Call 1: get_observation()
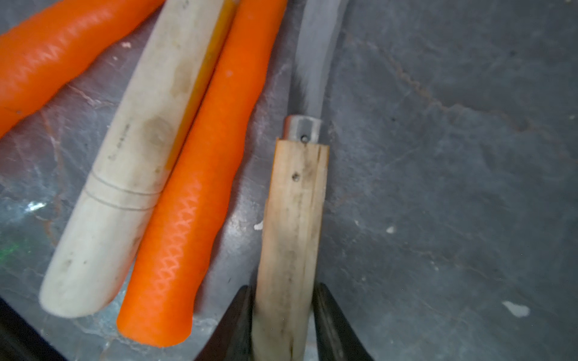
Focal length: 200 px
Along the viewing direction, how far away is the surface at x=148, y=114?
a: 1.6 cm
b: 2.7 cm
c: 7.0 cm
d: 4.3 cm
c

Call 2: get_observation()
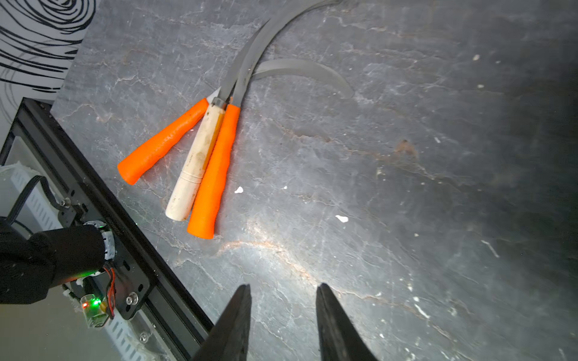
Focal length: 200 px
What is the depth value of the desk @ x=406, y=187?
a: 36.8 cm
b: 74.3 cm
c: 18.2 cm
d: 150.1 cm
c

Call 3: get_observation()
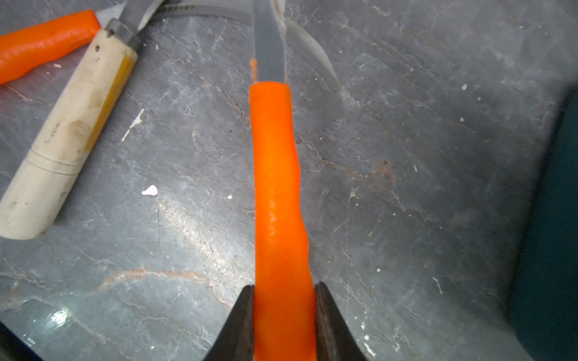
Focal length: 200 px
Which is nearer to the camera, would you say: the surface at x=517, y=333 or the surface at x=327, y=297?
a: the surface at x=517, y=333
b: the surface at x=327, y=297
b

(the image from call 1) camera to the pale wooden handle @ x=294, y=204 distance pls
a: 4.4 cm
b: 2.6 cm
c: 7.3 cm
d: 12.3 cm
c

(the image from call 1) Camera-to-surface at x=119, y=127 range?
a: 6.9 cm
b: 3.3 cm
a

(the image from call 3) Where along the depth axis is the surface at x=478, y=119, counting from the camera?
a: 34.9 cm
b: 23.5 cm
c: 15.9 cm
c

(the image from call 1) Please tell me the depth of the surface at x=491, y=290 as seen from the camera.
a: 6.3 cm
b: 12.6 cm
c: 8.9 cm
c

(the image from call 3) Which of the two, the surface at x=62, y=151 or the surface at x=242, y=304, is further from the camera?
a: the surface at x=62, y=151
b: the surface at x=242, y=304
a

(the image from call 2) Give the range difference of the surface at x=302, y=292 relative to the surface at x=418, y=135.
2.8 cm

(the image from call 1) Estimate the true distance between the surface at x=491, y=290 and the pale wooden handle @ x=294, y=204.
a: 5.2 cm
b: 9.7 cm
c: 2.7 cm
b

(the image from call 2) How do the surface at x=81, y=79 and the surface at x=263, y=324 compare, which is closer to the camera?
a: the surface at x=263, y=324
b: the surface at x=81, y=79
a

